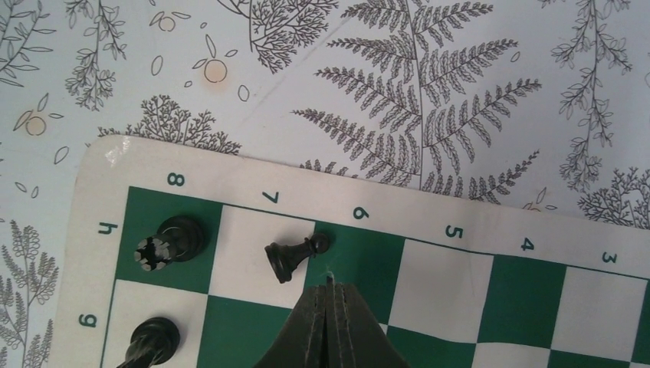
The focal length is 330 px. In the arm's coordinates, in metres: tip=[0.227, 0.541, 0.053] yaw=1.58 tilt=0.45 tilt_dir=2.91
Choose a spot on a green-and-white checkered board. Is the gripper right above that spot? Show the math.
Green-and-white checkered board: pixel (486, 298)
Going straight down, the gripper lands at: (323, 270)
Gap right in the picture ≈ 0.066 m
Gap up in the picture ≈ -0.013 m
Picture right, in the arm's axes = (cos(yaw), sin(yaw)) = (cos(1.58), sin(1.58)) = (-0.009, 1.000)
Picture up, in the arm's axes = (-sin(yaw), cos(yaw)) = (-1.000, -0.009)
Move = gap right × picture right + gap up × picture up = 0.066 × (-0.009, 1.000) + (-0.013) × (-1.000, -0.009) = (0.012, 0.066) m
Target = tip + move = (0.227, 0.541) + (0.012, 0.066) = (0.239, 0.607) m
Length of the move = √(0.012² + 0.066²) = 0.067 m
Lined up (within 0.02 m)? 0.067 ≥ 0.02, so no
